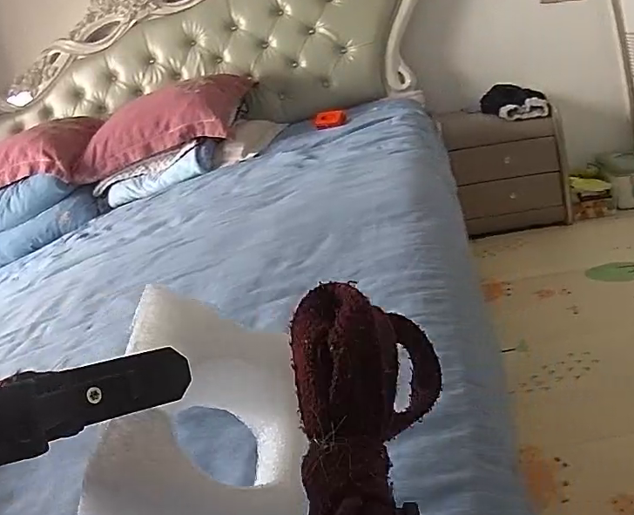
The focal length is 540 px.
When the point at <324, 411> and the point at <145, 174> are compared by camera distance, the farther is the point at <145, 174>.
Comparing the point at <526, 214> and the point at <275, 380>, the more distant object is the point at <526, 214>.
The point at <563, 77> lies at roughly one hundred ninety-five centimetres from the camera.
